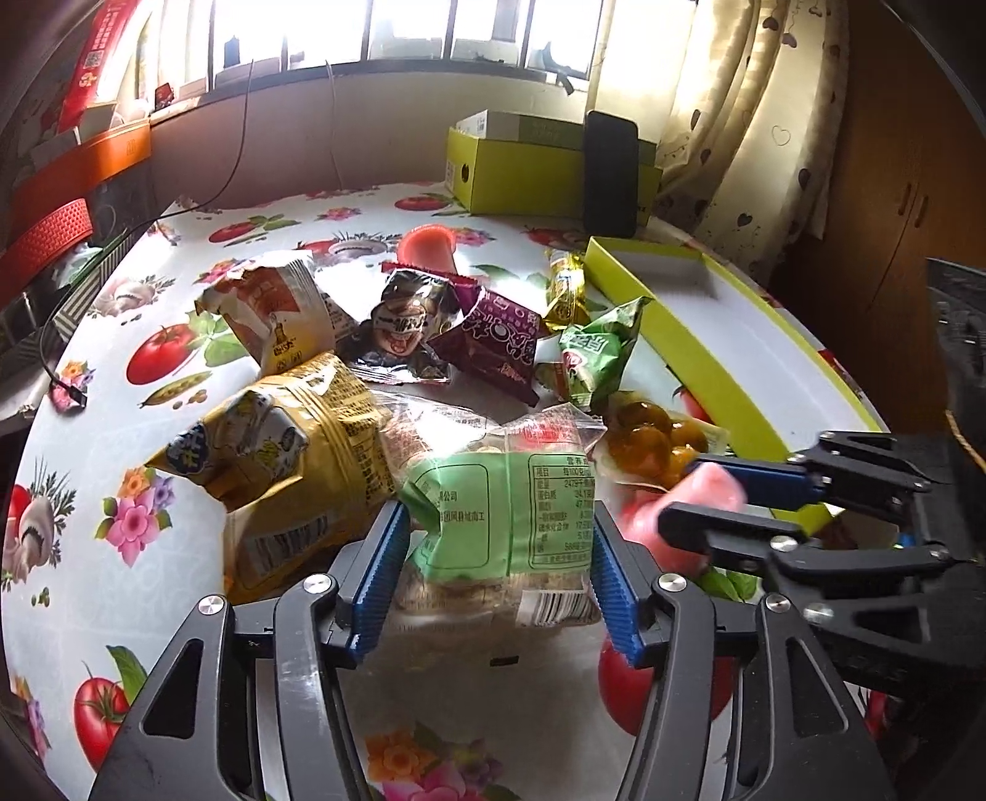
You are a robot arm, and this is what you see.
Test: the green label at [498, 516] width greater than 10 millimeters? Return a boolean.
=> True
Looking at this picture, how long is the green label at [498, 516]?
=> 46 millimeters
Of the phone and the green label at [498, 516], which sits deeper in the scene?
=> The phone
